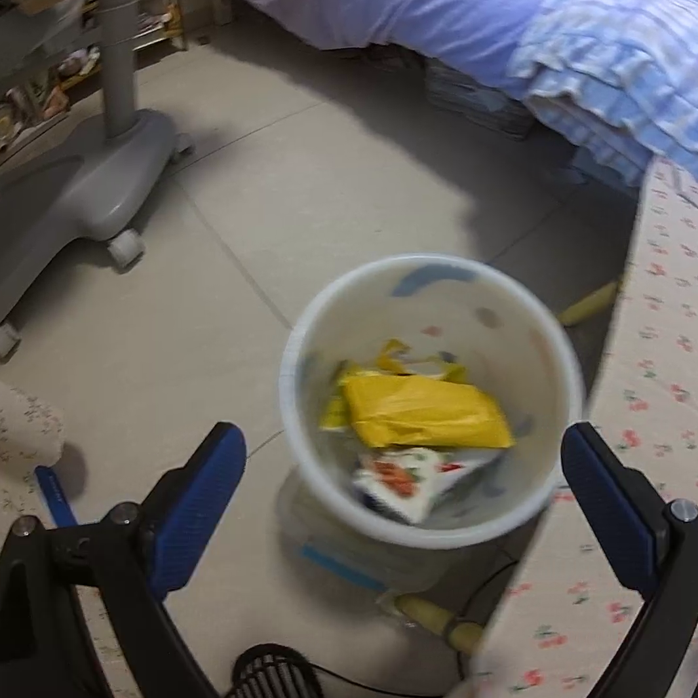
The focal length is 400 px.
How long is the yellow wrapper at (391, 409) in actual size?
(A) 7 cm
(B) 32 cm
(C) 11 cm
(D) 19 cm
C
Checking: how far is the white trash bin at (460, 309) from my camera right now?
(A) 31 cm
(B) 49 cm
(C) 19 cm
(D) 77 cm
A
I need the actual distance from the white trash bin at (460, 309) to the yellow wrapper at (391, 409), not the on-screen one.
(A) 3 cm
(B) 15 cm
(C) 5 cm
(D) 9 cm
D
